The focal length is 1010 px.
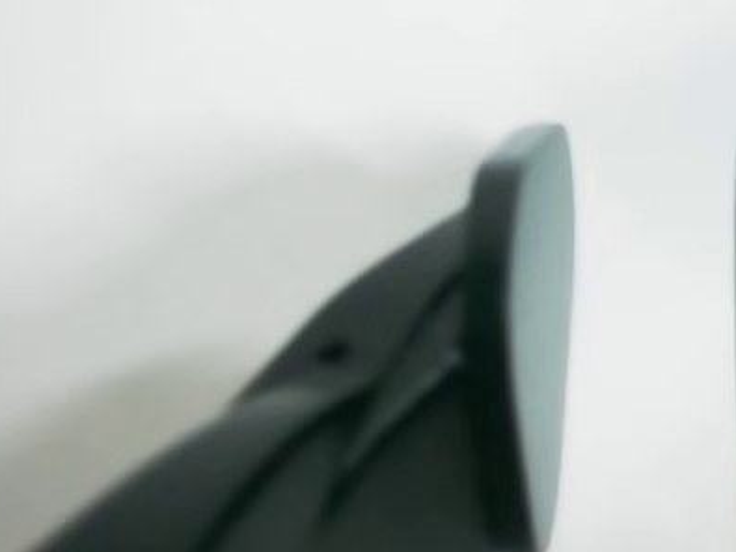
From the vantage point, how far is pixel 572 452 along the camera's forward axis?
0.559 ft

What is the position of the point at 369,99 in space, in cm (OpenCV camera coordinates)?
(0.1, -3.1, 18.3)

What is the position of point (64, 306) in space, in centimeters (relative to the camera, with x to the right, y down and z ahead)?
(-4.9, 0.5, 19.8)

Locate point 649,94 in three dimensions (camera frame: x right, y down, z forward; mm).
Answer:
(48, -31, 169)

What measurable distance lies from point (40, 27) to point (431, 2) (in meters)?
0.07

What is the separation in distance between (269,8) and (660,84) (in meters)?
0.07

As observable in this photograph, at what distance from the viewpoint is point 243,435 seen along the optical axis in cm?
8.0

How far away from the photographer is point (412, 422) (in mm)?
84

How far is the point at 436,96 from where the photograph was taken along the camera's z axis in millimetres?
180

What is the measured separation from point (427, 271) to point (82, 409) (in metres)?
0.11

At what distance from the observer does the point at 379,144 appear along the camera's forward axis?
183 millimetres

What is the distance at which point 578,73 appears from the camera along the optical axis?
173 millimetres

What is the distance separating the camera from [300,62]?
187 millimetres

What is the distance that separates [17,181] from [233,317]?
0.149 feet

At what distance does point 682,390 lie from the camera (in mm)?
165

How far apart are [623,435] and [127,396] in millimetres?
85

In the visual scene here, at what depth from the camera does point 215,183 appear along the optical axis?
191mm
